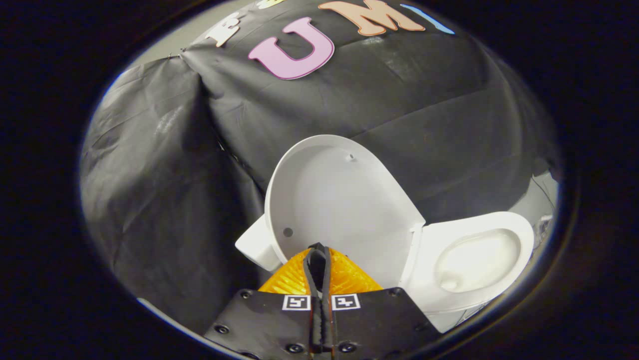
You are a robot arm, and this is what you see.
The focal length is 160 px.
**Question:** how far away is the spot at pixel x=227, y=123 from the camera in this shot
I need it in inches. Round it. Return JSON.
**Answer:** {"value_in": 24}

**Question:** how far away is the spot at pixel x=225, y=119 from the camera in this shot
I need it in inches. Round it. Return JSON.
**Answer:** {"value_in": 24}

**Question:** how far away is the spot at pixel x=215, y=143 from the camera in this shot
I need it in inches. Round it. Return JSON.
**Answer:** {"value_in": 23}

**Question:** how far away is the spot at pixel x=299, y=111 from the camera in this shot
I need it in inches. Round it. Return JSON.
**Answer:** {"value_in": 21}

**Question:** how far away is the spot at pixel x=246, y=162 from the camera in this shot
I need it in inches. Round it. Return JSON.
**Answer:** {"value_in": 27}

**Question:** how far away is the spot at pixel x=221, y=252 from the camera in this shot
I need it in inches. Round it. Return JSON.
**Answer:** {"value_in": 15}

